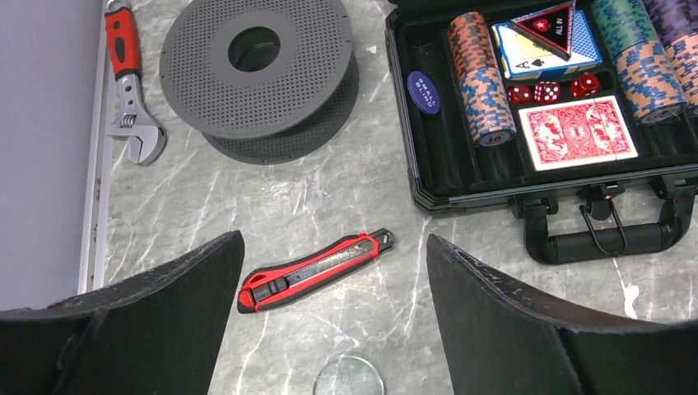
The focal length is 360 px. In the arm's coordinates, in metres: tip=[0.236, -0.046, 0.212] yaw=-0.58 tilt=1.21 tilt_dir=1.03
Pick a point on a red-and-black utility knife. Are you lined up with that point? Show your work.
Red-and-black utility knife: at (277, 284)
Going straight down, the gripper lands at: (363, 284)
Gap right in the image ~ -0.079 m
Gap up in the image ~ -0.002 m
Image right, in the arm's axes = (cos(yaw), sin(yaw)) = (cos(-0.58), sin(-0.58)) = (0.836, -0.548)
Image up, in the arm's axes = (-sin(yaw), cos(yaw)) = (0.548, 0.836)
Move = gap right * image right + gap up * image up = -0.079 * (0.836, -0.548) + (-0.002) * (0.548, 0.836) = (-0.067, 0.042) m
Target = tip + move = (0.236, -0.046) + (-0.067, 0.042) = (0.169, -0.004) m
Distance to move = sqrt((-0.067)**2 + 0.042**2) = 0.079 m
Lined up (within 0.02 m)? 0.079 >= 0.02, so no
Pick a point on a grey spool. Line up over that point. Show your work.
Grey spool: at (255, 55)
Going straight down, the gripper lands at: (363, 284)
Gap right in the image ~ -0.113 m
Gap up in the image ~ 0.240 m
Image right, in the arm's axes = (cos(yaw), sin(yaw)) = (cos(-0.58), sin(-0.58)) = (0.836, -0.548)
Image up, in the arm's axes = (-sin(yaw), cos(yaw)) = (0.548, 0.836)
Move = gap right * image right + gap up * image up = -0.113 * (0.836, -0.548) + 0.240 * (0.548, 0.836) = (0.037, 0.263) m
Target = tip + move = (0.236, -0.046) + (0.037, 0.263) = (0.273, 0.217) m
Distance to move = sqrt(0.037**2 + 0.263**2) = 0.266 m
Lined up before the move (within 0.02 m)? 0.266 >= 0.02, so no
